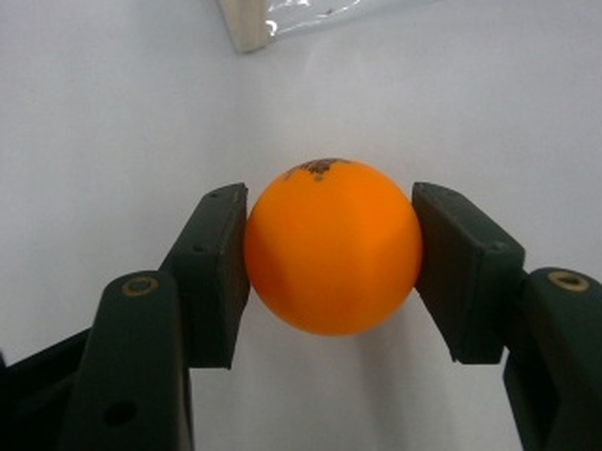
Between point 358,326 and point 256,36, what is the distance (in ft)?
0.333

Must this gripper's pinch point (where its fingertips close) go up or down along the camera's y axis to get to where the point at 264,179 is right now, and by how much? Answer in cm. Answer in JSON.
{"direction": "up", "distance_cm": 2.2}

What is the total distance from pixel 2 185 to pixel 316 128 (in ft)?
0.362

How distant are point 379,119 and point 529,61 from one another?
5.6cm

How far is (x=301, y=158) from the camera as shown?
0.450ft

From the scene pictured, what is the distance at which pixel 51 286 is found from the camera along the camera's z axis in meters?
0.134

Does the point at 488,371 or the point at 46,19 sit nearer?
the point at 488,371

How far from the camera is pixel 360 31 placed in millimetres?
144

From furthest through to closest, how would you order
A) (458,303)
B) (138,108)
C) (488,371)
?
(138,108) → (488,371) → (458,303)

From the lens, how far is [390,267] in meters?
0.088

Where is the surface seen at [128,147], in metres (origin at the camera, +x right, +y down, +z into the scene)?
(-0.059, -0.027, 0.141)

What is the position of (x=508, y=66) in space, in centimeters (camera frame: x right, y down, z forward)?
(7.1, -5.4, 13.9)

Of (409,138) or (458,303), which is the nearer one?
(458,303)

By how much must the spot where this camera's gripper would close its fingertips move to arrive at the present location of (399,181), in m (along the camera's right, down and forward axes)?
(0.024, -0.021, 0.022)

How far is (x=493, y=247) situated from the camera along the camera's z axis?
0.075 metres

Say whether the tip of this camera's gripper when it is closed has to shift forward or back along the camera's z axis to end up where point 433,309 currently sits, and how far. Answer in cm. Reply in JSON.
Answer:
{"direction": "back", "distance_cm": 2.0}

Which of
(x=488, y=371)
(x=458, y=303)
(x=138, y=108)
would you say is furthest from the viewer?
(x=138, y=108)

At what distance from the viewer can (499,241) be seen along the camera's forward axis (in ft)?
0.250

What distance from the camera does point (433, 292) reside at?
3.64 inches

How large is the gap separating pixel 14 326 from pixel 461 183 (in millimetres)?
153

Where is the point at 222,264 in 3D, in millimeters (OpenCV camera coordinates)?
(-15, 7, 77)

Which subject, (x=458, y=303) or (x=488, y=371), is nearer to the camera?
(x=458, y=303)

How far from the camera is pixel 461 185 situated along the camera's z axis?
0.133 meters

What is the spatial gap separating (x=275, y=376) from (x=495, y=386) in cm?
6.6

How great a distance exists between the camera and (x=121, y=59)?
14.7 cm

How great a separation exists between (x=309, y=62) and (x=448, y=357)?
0.108 metres

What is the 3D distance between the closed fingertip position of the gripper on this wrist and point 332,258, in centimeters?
2.6
